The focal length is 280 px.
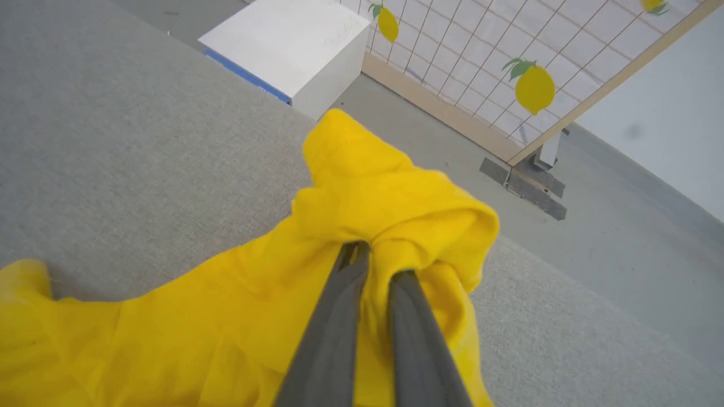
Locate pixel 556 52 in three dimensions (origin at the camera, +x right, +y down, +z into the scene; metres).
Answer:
(0.336, -0.260, 0.476)

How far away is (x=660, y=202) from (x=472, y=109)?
0.641 m

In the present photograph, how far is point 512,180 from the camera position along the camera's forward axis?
0.707 meters

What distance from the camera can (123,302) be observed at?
0.481ft

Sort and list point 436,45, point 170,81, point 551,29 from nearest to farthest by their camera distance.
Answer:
point 170,81 → point 551,29 → point 436,45

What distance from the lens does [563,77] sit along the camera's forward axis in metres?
0.502

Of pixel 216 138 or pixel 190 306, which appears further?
pixel 216 138

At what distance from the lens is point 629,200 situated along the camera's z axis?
0.751m

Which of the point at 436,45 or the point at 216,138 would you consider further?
the point at 436,45

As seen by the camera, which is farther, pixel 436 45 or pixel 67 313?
pixel 436 45

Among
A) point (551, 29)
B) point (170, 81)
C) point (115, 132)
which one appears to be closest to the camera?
point (115, 132)

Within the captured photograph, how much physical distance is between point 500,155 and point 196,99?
68.5 centimetres

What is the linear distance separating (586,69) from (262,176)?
0.572 metres

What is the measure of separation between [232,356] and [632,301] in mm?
871

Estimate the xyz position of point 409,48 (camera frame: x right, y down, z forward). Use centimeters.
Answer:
(10.2, -33.7, 61.3)

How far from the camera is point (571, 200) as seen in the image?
28.19 inches

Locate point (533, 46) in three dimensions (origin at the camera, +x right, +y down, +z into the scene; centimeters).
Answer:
(30.1, -27.6, 49.0)

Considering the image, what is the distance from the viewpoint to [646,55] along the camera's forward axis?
414 mm

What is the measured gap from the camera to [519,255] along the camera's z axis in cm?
23.4

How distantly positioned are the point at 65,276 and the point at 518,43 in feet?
2.149

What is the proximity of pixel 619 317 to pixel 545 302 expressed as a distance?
8.4 centimetres

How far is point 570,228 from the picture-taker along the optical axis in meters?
0.682

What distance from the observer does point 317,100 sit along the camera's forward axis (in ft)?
1.998
